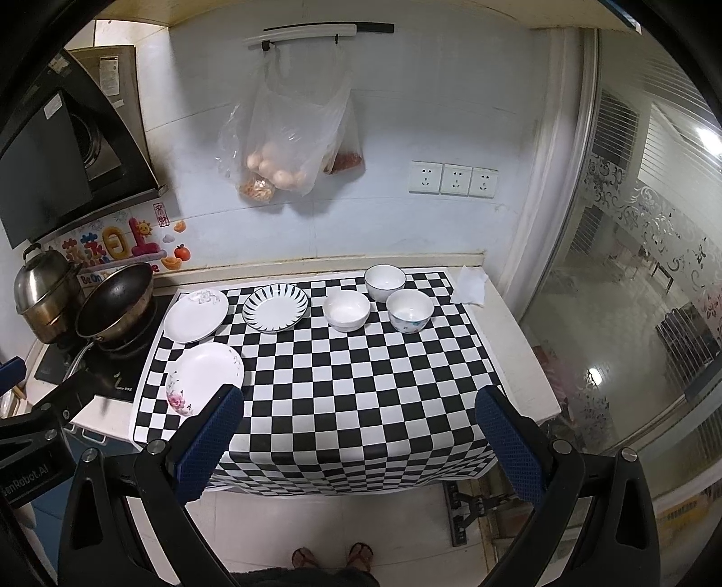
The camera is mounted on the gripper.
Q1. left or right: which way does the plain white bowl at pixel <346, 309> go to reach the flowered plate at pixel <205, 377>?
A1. left

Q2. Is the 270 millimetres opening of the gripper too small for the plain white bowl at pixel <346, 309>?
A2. no

